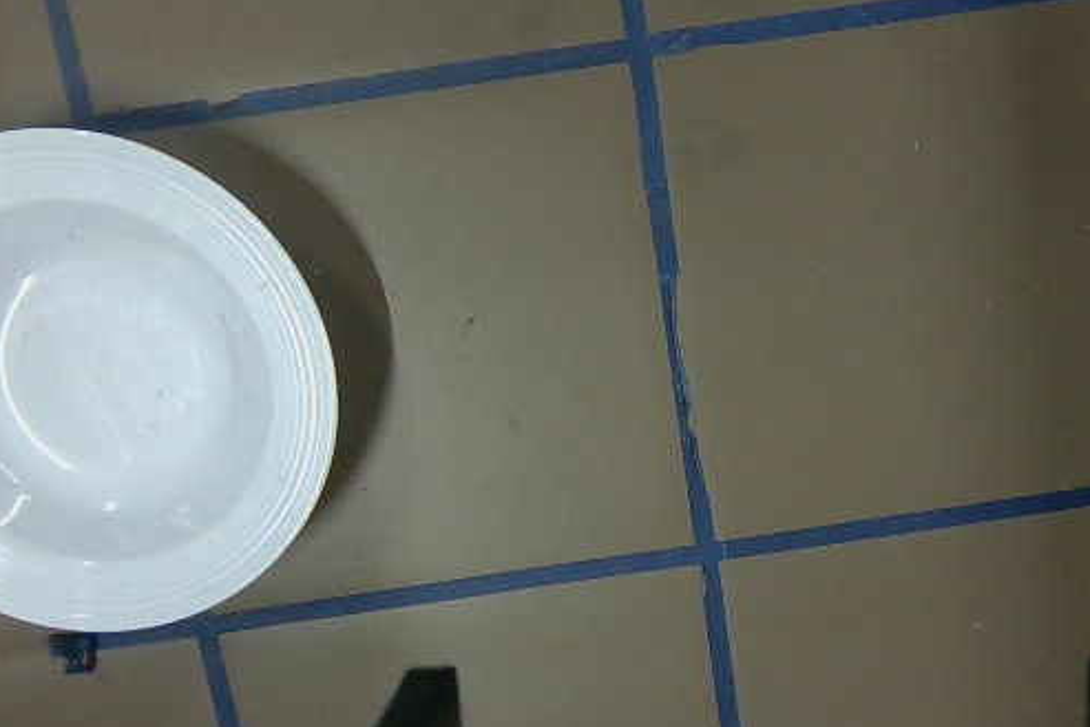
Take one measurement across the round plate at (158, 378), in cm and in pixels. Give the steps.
Real size ≈ 21.1 cm
Opposite edges: (156, 153), (156, 624)
Apparent size = 624 − 153 = 471 px
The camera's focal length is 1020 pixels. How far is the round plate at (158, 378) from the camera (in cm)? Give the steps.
Distance = focal length × real size ÷ apparent size = 1020 × 21.1 ÷ 471 = 45.7 cm
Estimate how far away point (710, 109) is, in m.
0.459
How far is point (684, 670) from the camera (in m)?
0.509
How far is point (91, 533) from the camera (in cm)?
46.2
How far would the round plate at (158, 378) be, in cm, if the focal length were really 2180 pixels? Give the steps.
Distance = focal length × real size ÷ apparent size = 2180 × 21.1 ÷ 471 = 97.7 cm
